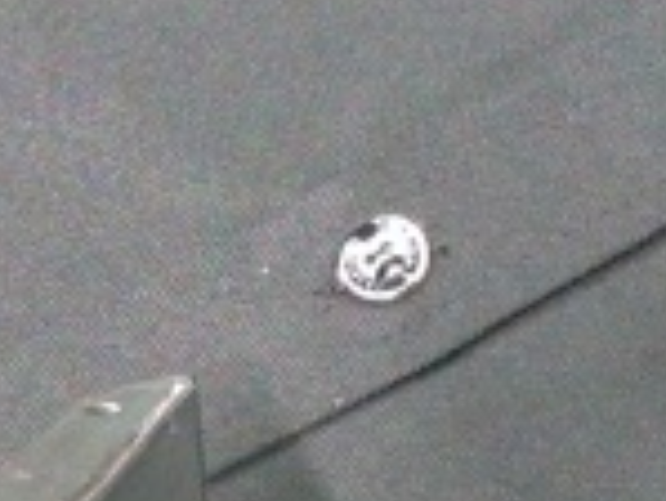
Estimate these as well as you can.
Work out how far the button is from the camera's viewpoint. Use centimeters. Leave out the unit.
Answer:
11.8
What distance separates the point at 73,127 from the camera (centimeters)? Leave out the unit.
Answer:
14.0
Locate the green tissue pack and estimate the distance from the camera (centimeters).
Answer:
Not in the image
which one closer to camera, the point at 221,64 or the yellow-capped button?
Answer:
Not in the image
